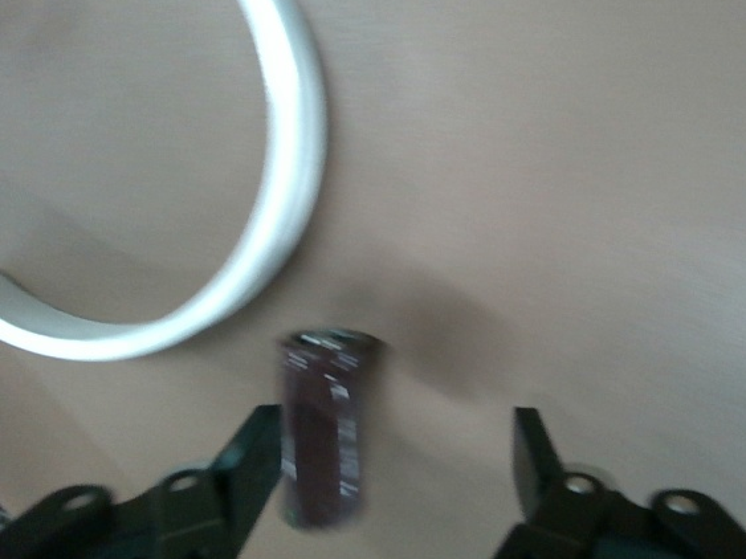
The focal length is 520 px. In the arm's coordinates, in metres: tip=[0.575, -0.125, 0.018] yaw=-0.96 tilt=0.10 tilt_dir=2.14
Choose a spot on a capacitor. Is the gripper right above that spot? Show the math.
Capacitor: pixel (322, 437)
Going straight down, the gripper lands at: (405, 416)
Error right in the picture ≈ -0.024 m
Error up in the picture ≈ 0.001 m
Picture right, in the arm's axes = (cos(yaw), sin(yaw)) = (cos(-0.96), sin(-0.96)) = (0.574, -0.819)
Picture up, in the arm's axes = (-sin(yaw), cos(yaw)) = (0.819, 0.574)
Move = error right × picture right + error up × picture up = -0.024 × (0.574, -0.819) + 0.001 × (0.819, 0.574) = (-0.013, 0.020) m
Target = tip + move = (0.575, -0.125) + (-0.013, 0.020) = (0.562, -0.105) m
Length of the move = √((-0.013)² + 0.020²) = 0.024 m
Lined up (within 0.02 m)? 0.024 ≥ 0.02, so no
